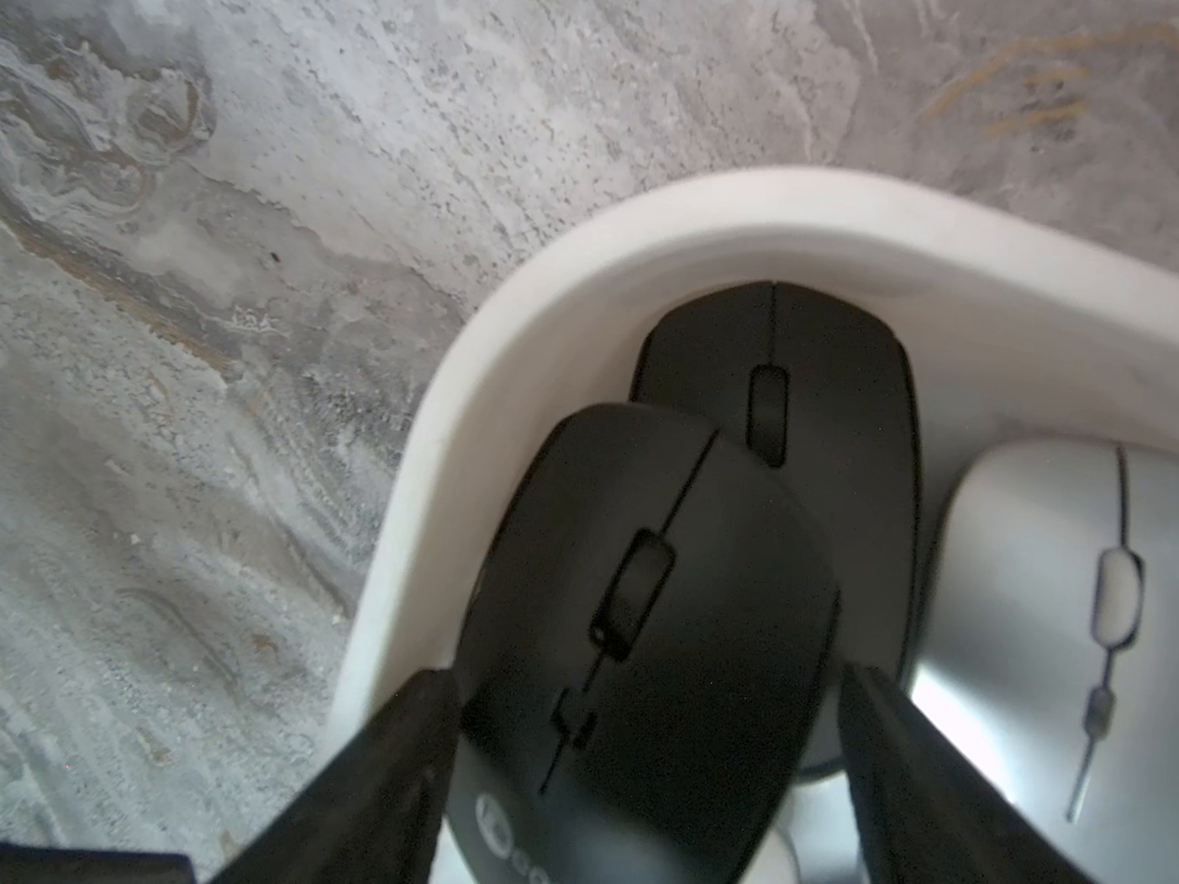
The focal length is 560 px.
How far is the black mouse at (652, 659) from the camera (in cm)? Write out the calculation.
Real size ~ 5.5 cm
Edge pixels: (462, 630), (824, 686)
Size in the image = sqrt((824 - 462)**2 + (686 - 630)**2) = 366 px
Distance from the camera = focal length * real size / size in the image = 560 * 5.5 / 366 = 8.4 cm
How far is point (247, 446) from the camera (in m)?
0.159
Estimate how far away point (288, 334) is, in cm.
15.1
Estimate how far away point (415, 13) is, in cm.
13.3
